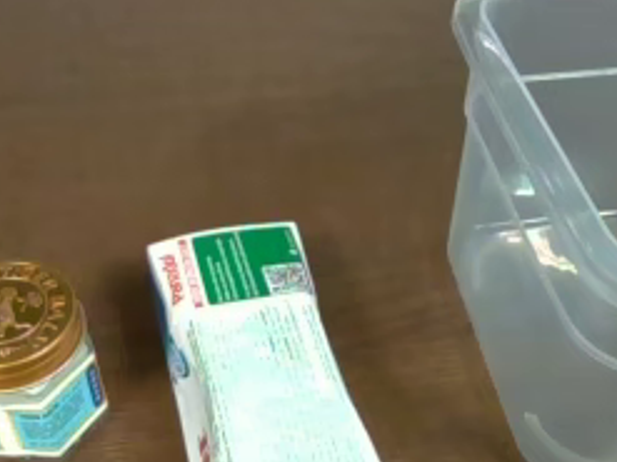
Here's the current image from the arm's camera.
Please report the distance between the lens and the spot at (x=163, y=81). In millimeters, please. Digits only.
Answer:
390
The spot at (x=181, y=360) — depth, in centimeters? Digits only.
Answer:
24.2
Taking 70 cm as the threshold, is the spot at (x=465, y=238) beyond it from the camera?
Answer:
no
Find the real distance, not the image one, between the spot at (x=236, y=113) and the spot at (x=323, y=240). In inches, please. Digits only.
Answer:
3.5
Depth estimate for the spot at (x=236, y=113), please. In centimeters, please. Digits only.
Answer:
37.3
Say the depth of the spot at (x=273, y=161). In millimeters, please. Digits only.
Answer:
348
